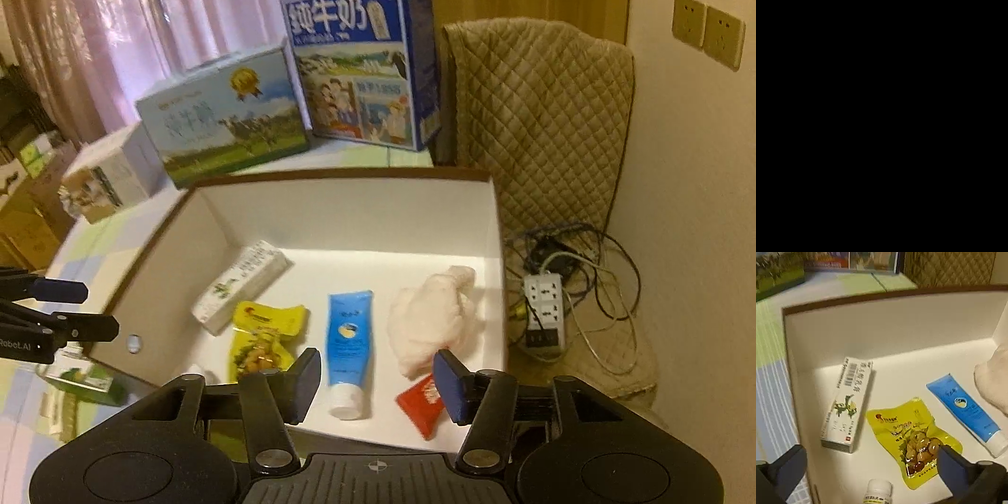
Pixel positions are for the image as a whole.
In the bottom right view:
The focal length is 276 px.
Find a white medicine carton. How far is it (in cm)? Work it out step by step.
Position in the image: (847, 404)
Opposite edges: (833, 400), (863, 408)
Size in the image = sqrt((863 - 833)**2 + (408 - 400)**2) = 31 px
Physical size ~ 3.7 cm
Depth = focal length * physical size / size in the image = 276 * 3.7 / 31 = 32.9 cm
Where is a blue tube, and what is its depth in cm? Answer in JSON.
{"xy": [968, 414], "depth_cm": 34.8}
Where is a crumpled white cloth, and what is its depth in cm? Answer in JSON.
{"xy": [1003, 377], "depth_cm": 35.7}
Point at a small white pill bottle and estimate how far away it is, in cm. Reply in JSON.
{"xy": [877, 498], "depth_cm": 27.2}
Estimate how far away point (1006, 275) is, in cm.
83.0
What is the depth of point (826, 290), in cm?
52.1
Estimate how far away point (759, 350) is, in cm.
41.3
